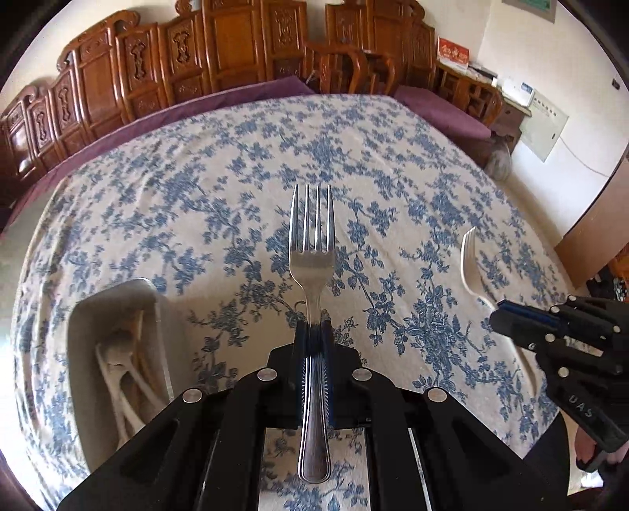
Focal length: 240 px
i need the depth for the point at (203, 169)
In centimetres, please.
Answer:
Around 32.8 cm.
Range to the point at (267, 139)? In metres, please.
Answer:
Around 0.376 m.
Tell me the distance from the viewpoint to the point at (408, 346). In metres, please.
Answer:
Around 0.205 m.
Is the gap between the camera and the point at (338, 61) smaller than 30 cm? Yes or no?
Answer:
No.
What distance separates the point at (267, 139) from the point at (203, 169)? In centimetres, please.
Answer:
Around 12.4 cm.
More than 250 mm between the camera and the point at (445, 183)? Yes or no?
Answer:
Yes.
